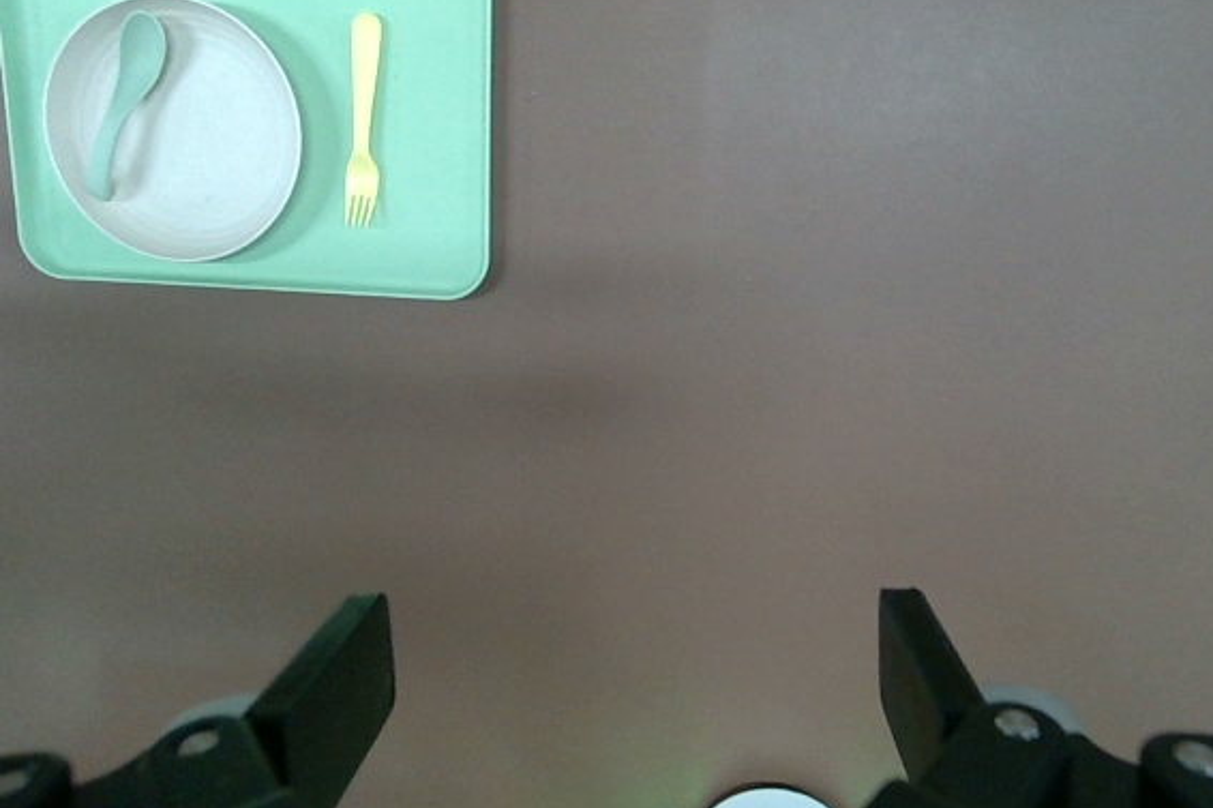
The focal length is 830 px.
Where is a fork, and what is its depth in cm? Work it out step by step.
Location: (367, 114)
Endpoints: (361, 226), (366, 12)
Span in the image = √((366 − 361)² + (226 − 12)²) = 214 px
Actual span ≈ 16.1 cm
Depth = focal length × actual span / span in the image = 830 × 16.1 / 214 = 62.4 cm
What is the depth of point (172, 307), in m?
0.667
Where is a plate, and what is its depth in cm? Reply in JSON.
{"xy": [204, 159], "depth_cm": 64.0}
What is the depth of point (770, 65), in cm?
61.2
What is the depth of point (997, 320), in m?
0.635
